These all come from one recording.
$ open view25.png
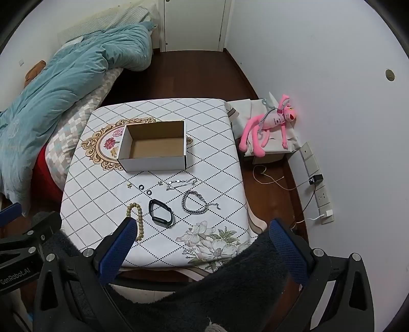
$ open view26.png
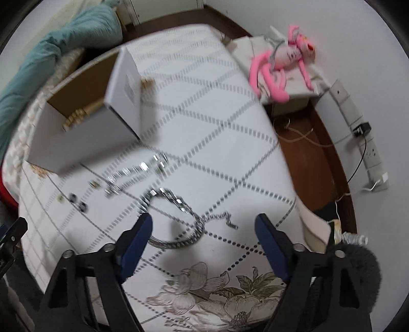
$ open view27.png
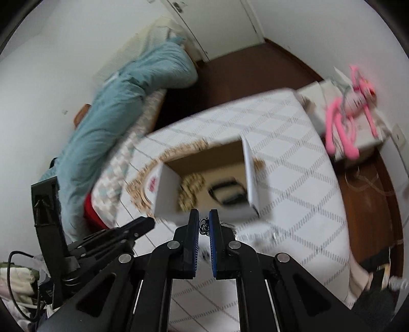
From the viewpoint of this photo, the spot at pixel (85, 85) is 173.5 centimeters away.
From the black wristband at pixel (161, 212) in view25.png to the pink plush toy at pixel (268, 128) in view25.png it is 78.1 centimeters.
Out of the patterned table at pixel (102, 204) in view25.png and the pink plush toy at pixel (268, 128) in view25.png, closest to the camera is the patterned table.
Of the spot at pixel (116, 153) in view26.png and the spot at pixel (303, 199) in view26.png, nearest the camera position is the spot at pixel (116, 153) in view26.png.
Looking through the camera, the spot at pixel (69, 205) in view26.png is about 16.2 centimeters away.
